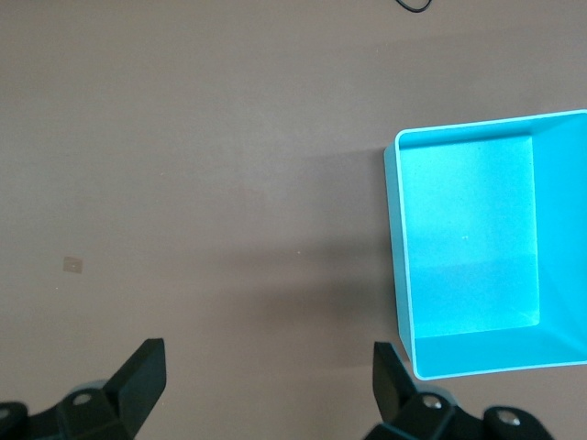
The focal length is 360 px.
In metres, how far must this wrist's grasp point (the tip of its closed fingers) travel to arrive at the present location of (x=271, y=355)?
0.423

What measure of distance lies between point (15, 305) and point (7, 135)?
0.265 meters

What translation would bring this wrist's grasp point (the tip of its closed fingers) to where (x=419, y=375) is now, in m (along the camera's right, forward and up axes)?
(0.171, 0.293, -0.140)

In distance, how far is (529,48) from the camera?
1.672 ft

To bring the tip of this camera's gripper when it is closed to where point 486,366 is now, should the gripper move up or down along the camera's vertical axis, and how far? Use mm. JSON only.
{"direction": "down", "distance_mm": 128}

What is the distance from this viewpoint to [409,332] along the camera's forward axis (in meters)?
0.456

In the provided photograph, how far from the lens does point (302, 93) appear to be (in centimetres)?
52.0

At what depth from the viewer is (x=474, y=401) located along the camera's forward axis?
0.560 meters

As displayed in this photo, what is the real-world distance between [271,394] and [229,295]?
174 millimetres

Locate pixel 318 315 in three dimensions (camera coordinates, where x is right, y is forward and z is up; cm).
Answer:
(3.6, 55.0, -14.6)

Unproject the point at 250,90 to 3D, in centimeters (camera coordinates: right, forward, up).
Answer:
(-6.6, 52.0, 19.3)

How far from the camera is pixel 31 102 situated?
52.6 cm

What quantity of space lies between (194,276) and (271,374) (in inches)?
7.74

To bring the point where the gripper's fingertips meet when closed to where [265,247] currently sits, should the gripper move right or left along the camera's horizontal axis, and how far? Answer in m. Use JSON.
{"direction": "left", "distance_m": 0.035}

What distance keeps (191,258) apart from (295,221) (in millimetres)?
171

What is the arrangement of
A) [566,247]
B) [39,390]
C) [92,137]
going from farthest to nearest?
[39,390] → [92,137] → [566,247]

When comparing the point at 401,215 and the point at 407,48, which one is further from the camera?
the point at 407,48

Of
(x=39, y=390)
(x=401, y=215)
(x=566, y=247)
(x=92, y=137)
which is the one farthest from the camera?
(x=39, y=390)

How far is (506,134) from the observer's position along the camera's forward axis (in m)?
0.501

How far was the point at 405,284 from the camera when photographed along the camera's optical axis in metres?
0.457

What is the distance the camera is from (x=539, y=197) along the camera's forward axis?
1.700ft

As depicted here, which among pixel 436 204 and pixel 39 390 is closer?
pixel 436 204

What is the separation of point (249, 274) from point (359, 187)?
0.703ft

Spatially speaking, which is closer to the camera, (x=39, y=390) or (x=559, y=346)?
(x=559, y=346)

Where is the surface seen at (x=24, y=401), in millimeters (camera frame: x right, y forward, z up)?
(-439, 570, -292)

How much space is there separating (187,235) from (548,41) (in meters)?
0.601

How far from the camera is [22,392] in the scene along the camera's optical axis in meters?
0.569
